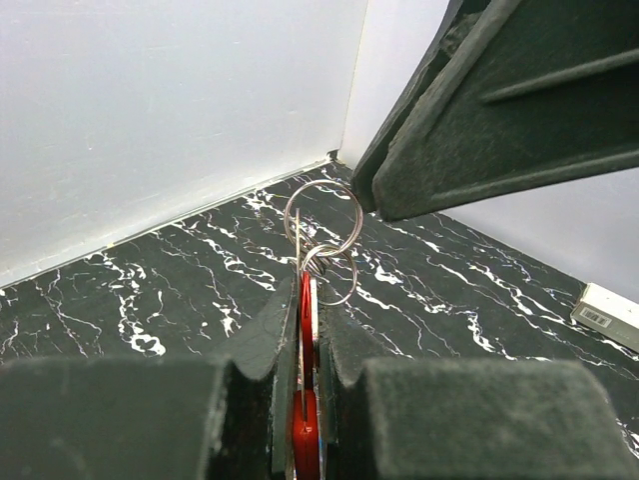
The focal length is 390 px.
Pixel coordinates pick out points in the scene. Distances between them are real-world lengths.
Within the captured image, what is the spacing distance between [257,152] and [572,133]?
25.76 inches

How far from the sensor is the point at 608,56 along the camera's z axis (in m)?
0.089

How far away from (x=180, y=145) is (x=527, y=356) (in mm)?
550

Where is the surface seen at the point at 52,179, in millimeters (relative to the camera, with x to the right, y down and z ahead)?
(-316, -77, 470)

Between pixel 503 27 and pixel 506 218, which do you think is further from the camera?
pixel 506 218

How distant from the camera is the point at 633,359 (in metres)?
0.484

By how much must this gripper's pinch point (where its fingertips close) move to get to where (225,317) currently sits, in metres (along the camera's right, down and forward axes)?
(-0.100, 0.068, 0.308)

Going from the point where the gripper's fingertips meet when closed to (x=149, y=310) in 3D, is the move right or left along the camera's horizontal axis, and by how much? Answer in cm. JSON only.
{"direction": "left", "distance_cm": 18.7}

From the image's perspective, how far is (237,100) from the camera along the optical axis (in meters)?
0.629

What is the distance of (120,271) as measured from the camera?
497mm

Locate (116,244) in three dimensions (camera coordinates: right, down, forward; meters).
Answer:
(-0.271, 0.003, 0.539)

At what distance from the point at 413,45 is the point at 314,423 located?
750mm

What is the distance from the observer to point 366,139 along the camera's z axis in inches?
33.39

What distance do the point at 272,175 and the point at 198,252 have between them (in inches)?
10.40

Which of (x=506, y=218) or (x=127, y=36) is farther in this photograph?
(x=506, y=218)

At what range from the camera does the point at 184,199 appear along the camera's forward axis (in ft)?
2.046

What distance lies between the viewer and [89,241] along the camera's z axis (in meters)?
0.525

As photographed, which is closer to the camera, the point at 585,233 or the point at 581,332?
the point at 581,332

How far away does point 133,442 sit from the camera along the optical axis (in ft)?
0.096

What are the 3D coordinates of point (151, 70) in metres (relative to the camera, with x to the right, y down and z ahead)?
(-0.209, -0.223, 0.504)

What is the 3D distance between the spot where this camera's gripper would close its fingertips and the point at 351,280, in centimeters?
39.4

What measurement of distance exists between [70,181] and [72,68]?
134mm

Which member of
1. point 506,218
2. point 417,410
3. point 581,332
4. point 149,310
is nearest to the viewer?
point 417,410

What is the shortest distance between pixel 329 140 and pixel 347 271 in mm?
407

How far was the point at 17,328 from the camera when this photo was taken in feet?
1.343

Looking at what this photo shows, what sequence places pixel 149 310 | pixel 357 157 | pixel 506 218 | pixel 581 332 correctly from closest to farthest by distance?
pixel 149 310
pixel 581 332
pixel 506 218
pixel 357 157

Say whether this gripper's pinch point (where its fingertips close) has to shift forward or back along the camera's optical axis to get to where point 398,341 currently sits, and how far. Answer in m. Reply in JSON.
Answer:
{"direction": "forward", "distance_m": 0.312}
